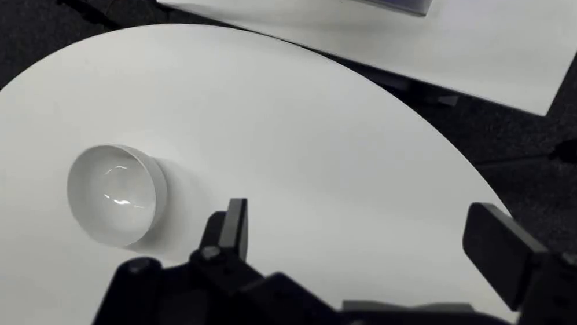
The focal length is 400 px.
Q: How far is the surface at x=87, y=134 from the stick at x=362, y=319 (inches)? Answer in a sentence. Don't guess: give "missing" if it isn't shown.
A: missing
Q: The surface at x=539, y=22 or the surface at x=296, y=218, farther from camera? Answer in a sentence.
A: Of the pair the surface at x=539, y=22 and the surface at x=296, y=218, the one farther out is the surface at x=296, y=218.
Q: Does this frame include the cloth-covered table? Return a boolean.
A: False
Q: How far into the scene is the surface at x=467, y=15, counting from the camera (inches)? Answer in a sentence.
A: The camera is separated from the surface at x=467, y=15 by 19.7 inches.
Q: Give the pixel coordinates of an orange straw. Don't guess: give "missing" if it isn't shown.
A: missing
